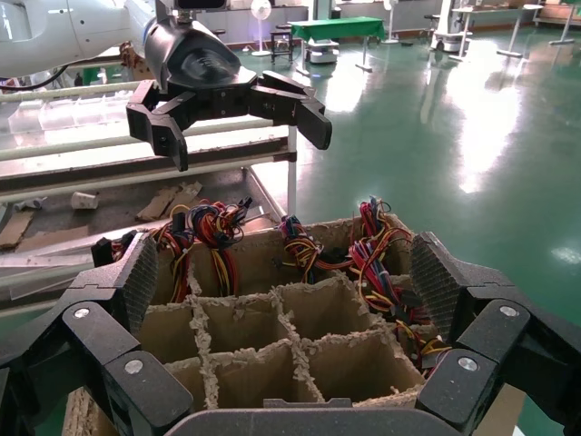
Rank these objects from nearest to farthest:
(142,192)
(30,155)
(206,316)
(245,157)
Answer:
(206,316)
(30,155)
(245,157)
(142,192)

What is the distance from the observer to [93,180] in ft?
3.331

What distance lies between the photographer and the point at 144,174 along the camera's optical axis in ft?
3.490

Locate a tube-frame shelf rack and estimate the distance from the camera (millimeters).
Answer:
(49, 182), 978 millimeters

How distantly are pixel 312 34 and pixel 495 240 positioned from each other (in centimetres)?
366.9

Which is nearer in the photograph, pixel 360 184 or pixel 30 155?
pixel 30 155

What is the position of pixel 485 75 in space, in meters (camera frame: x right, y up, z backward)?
(2.202, 1.619, -4.709)

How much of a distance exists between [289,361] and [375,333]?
0.092m

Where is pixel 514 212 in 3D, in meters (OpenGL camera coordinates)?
(1.249, 0.032, -2.330)

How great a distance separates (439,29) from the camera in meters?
5.676

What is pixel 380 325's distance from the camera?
413mm

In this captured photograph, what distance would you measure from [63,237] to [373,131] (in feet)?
8.521

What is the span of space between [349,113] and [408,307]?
3.439 meters

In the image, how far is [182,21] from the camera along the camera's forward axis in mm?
353

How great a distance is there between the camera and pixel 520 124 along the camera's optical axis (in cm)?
345.2

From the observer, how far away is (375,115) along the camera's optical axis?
11.981 feet

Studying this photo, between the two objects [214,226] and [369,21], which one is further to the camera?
[369,21]

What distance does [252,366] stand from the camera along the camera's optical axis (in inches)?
14.68
